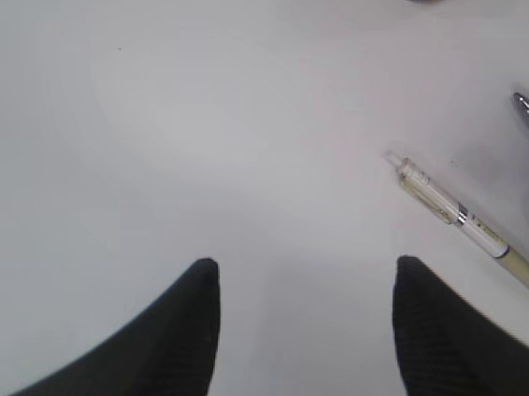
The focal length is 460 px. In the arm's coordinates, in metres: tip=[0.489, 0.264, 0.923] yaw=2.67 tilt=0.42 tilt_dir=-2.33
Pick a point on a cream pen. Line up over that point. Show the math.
Cream pen: at (477, 233)
Going straight down, the gripper lands at: (271, 231)
Offset right in the image ≈ 0.126 m
Offset up in the image ≈ 0.000 m
Image right, in the arm's axes = (cos(yaw), sin(yaw)) = (cos(2.67), sin(2.67)) = (-0.891, 0.454)
Image up, in the arm's axes = (-sin(yaw), cos(yaw)) = (-0.454, -0.891)
Move = offset right × image right + offset up × image up = 0.126 × (-0.891, 0.454) + 0.000 × (-0.454, -0.891) = (-0.112, 0.057) m
Target = tip + move = (0.489, 0.264) + (-0.112, 0.057) = (0.377, 0.321) m
Distance to move = √((-0.112)² + 0.057²) = 0.126 m
Already lined up (within 0.02 m)? 0.126 ≥ 0.02, so no
